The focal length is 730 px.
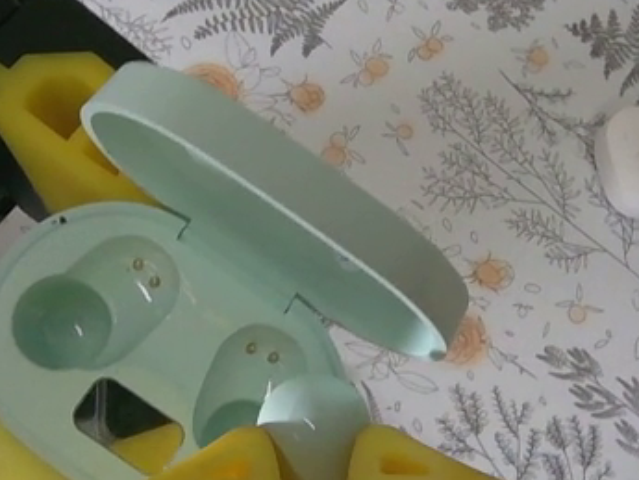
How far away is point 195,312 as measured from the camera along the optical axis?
0.111 metres

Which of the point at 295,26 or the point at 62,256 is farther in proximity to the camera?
the point at 295,26

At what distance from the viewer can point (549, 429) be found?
36.5 cm

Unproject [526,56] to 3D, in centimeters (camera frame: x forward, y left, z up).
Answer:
(42.0, -12.1, 10.7)

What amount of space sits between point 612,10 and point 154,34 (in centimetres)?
27.4

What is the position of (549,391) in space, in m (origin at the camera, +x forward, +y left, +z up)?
(0.370, -0.115, -0.076)

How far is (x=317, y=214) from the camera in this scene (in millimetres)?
82

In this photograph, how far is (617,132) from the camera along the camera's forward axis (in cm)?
38.2

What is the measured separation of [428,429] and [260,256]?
10.59 inches

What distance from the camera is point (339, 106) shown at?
0.406 m

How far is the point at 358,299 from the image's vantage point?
0.112 metres

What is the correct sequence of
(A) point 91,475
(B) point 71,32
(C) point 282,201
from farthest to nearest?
(B) point 71,32 > (A) point 91,475 > (C) point 282,201

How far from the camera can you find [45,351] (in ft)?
0.350

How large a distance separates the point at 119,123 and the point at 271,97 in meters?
0.318

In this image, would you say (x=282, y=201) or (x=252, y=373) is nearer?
(x=282, y=201)

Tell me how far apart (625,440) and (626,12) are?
0.811ft

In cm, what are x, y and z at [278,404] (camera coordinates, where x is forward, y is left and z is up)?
(9.3, 0.5, -2.1)

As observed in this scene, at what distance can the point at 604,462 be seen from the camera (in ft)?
1.188

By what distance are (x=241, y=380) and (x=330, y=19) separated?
0.346 m

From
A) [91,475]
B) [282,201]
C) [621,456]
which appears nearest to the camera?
[282,201]

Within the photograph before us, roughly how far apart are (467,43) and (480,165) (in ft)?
0.252

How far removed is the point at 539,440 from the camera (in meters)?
0.364

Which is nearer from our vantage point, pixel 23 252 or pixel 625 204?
pixel 23 252
